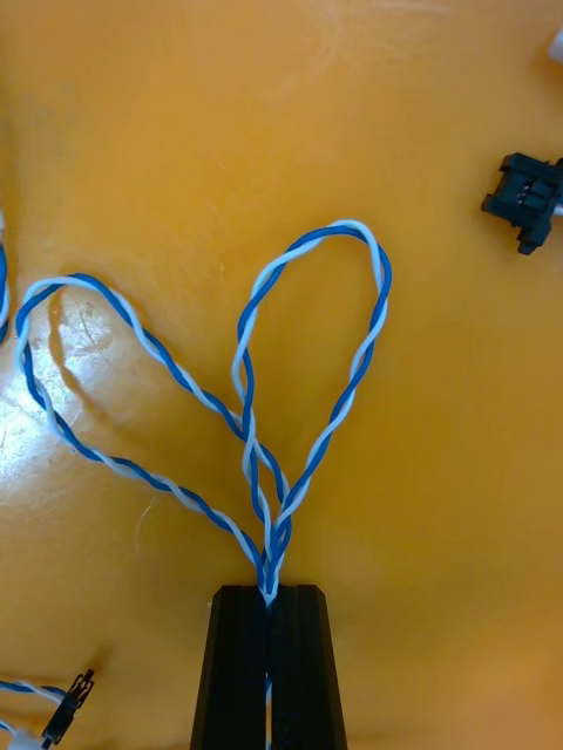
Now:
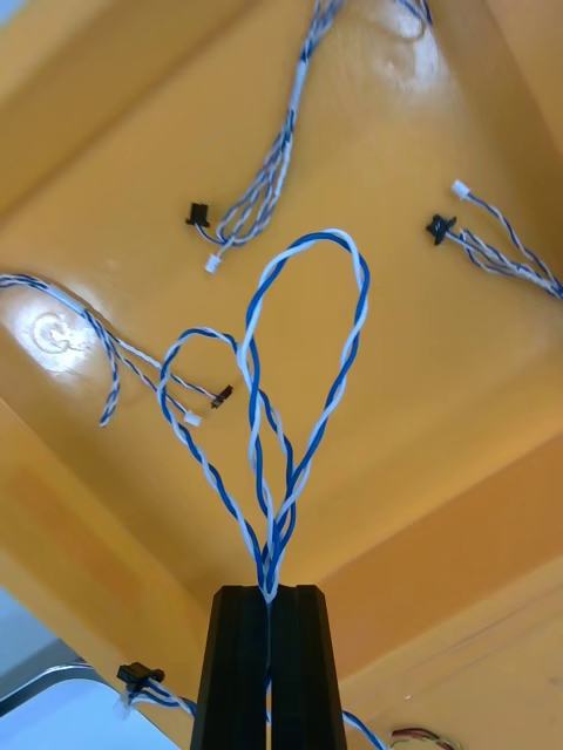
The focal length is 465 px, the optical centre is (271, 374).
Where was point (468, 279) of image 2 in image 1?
out of view
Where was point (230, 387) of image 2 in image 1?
[79, 686]
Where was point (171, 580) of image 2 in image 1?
out of view
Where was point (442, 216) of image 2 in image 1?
[531, 155]
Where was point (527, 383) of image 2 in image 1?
out of view
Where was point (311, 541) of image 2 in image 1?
out of view
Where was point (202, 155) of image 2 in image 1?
out of view
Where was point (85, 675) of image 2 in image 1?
out of view
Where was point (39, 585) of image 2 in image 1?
out of view
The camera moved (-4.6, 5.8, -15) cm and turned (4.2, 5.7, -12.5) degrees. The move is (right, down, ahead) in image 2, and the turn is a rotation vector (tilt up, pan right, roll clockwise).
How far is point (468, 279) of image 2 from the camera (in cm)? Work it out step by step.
Match in image 1: out of view, so can't triangulate
Estimated depth ≈ 23.3 cm
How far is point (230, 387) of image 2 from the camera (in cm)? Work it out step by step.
Match in image 1: (79, 686)
Lens distortion: small
Corrected for the turn = (79, 686) rotated by (-4.2, -5.7, 12.5) degrees = (-65, 697)
Shift in y = 697 − 387 = 310 px
Pixels from centre = 697 − 374 = 323 px
Depth = (focal length × move down − pixels from centre × move ahead) / shift = (465 × 5.8 − 323 × (-15)) / 310 = (2697 − (-4845)) / 310 = 7542 / 310 = 24.3 cm
